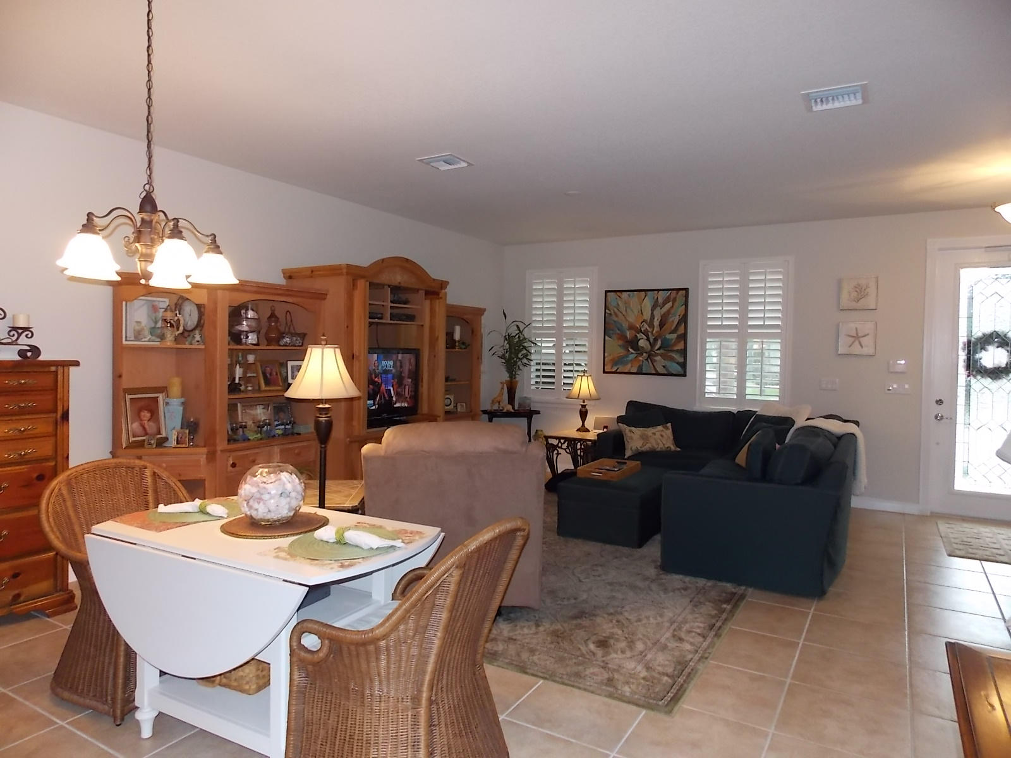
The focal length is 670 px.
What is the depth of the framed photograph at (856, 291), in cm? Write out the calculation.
Edge pixels: (839, 293), (877, 293)
Real size ≈ 36.3 cm
Size in pixels = 877 - 839 = 38 px
Distance from the camera = focal length · real size / size in pixels = 670 · 36.3 / 38 = 640.0 cm
